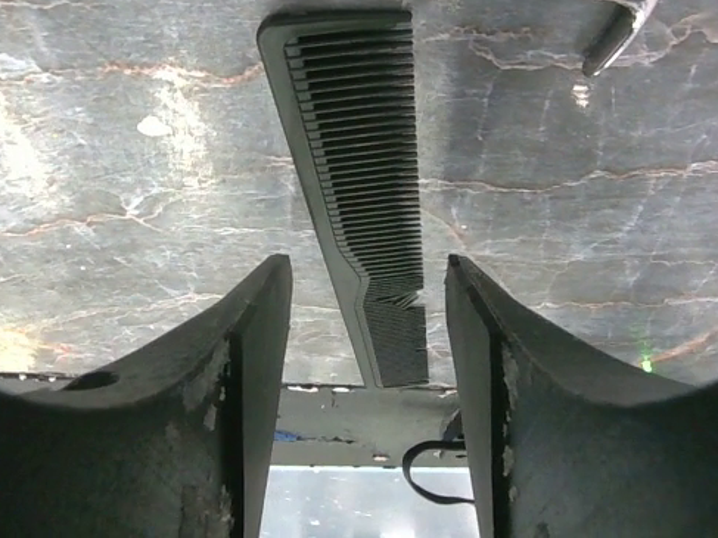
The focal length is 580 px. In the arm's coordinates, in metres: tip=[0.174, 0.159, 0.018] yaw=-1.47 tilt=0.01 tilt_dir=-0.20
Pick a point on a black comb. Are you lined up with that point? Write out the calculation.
Black comb: pixel (341, 70)
Spot straight below the gripper: (368, 231)
Error right in the picture: about -0.004 m
Error up in the picture: about 0.056 m
Picture right, in the arm's axes = (cos(yaw), sin(yaw)) = (cos(-1.47), sin(-1.47)) = (0.101, -0.995)
Picture up, in the arm's axes = (-sin(yaw), cos(yaw)) = (0.995, 0.101)
Move = error right * picture right + error up * picture up = -0.004 * (0.101, -0.995) + 0.056 * (0.995, 0.101) = (0.055, 0.010) m
Goal = tip + move = (0.174, 0.159) + (0.055, 0.010) = (0.229, 0.169) m
Length of the move = sqrt(0.055^2 + 0.010^2) = 0.056 m
Lined up (within 0.02 m)? 0.056 >= 0.02, so no
